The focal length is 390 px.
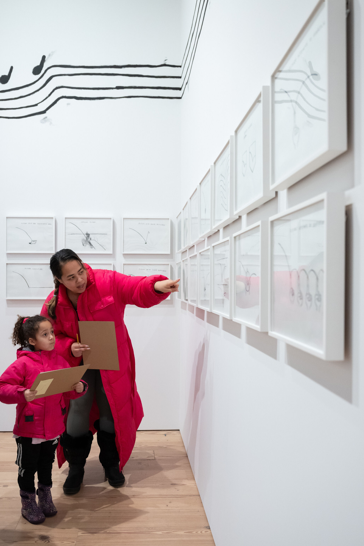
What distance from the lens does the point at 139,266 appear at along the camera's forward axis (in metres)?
3.08

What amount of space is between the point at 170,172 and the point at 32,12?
1.66 m

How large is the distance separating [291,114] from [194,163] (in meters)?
1.65

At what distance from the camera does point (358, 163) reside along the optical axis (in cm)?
57

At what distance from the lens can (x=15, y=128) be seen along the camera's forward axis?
3075 millimetres

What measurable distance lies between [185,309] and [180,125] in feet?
4.94

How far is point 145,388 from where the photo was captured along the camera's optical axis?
3.09 meters

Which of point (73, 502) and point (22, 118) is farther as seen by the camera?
point (22, 118)

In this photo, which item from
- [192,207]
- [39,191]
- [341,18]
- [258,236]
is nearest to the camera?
[341,18]

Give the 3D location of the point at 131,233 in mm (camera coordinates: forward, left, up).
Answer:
(3080, 400, 318)

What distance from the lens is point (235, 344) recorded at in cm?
132

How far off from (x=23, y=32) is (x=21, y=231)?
158 centimetres

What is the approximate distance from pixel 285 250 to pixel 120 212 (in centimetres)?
248

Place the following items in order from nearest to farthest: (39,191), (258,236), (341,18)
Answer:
(341,18) → (258,236) → (39,191)

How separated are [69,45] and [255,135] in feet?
9.14

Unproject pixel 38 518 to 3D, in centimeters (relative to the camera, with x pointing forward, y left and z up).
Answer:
(187, 69, -119)

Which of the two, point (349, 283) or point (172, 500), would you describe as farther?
point (172, 500)

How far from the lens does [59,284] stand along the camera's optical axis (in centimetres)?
210

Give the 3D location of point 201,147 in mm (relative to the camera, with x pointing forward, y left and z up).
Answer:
(2105, -106, 682)

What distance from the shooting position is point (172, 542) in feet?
5.69

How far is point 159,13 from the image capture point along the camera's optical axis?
10.2ft

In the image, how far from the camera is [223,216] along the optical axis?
1.38 metres

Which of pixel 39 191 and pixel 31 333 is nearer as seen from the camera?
pixel 31 333
